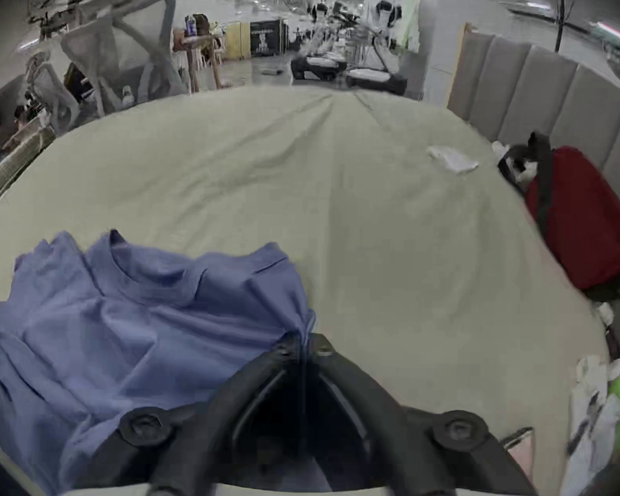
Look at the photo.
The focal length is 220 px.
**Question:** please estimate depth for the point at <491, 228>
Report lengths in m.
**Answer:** around 0.242m

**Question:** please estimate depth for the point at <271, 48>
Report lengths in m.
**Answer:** around 4.252m

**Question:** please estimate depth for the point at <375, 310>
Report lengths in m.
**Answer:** around 0.176m

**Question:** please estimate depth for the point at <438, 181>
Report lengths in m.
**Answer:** around 0.295m

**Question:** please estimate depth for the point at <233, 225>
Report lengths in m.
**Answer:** around 0.223m

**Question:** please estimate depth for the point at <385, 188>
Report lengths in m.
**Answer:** around 0.273m

